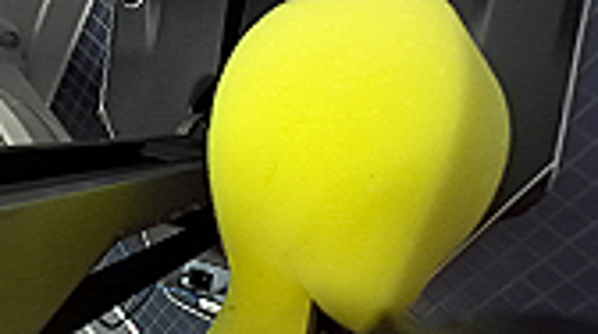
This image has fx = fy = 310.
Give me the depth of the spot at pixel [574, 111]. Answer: 21.2 inches
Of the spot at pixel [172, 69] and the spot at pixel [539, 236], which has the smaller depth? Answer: the spot at pixel [172, 69]
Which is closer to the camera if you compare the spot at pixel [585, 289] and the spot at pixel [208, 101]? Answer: the spot at pixel [208, 101]
